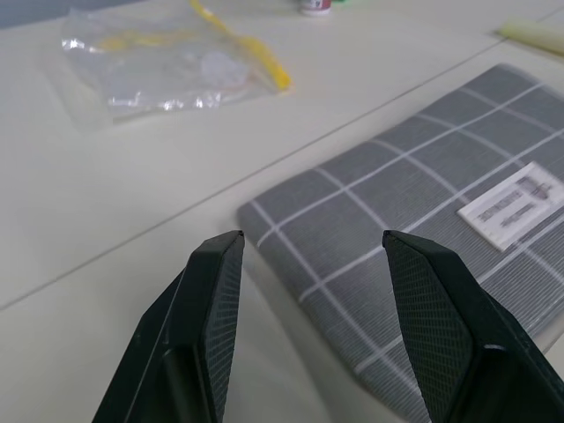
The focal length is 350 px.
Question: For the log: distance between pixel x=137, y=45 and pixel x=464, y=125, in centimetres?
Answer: about 29.9 cm

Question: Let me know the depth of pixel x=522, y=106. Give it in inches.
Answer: about 8.2 in

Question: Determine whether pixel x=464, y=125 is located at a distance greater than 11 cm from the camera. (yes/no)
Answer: yes

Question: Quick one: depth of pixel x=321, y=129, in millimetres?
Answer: about 243 mm

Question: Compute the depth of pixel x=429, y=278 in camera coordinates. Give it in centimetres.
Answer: about 7.3 cm

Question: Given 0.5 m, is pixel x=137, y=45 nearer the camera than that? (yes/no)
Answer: yes

